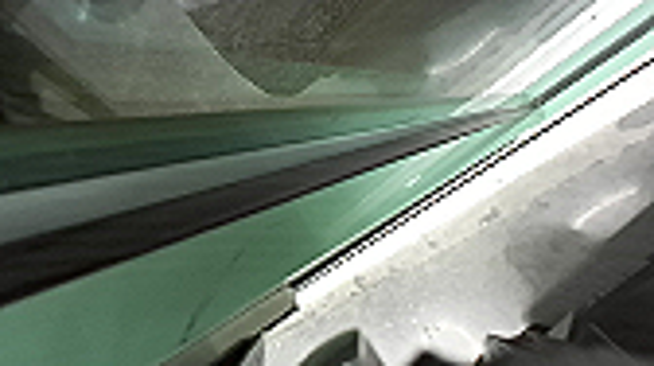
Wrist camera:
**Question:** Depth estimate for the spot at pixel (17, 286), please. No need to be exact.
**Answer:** Depth: 8 cm.

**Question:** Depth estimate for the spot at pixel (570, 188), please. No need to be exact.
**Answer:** Depth: 83 cm.

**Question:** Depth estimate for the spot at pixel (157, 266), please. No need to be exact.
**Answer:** Depth: 13 cm.

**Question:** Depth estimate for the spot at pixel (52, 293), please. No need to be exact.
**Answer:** Depth: 10 cm.

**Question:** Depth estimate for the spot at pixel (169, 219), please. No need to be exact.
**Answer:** Depth: 12 cm.

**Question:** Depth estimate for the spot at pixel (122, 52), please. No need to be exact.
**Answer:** Depth: 11 cm.

